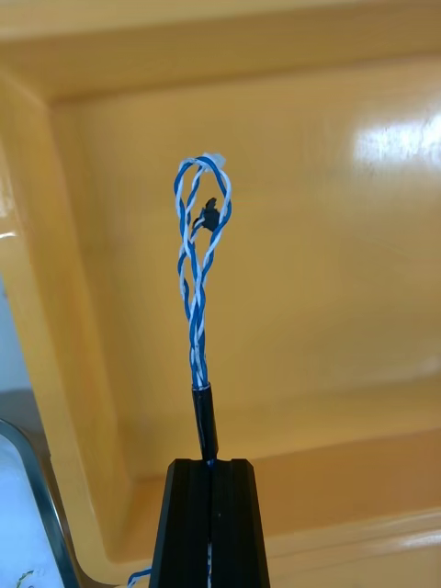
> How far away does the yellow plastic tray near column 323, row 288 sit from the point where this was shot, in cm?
25.2 cm.
